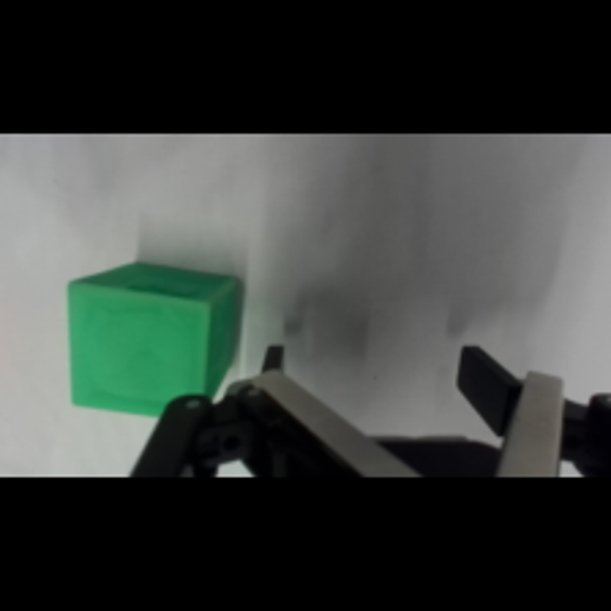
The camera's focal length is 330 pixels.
Measured from the camera, the green block at x=148, y=336 is 0.13 m away.
The depth gap between the spot at pixel x=331, y=435 and the farther spot at pixel x=377, y=388 is 0.10 m.
The range from the camera to the spot at pixel x=595, y=320 is 0.17 m.
The spot at pixel x=181, y=181 is at a depth of 0.16 m.
Of the spot at pixel x=94, y=173 and the spot at pixel x=445, y=426, the one sitting further away is the spot at pixel x=445, y=426.
The image puts the spot at pixel x=465, y=165 at a depth of 0.16 m.
The green block at x=148, y=336 and the spot at pixel x=331, y=435 sit about 0.08 m from each other.
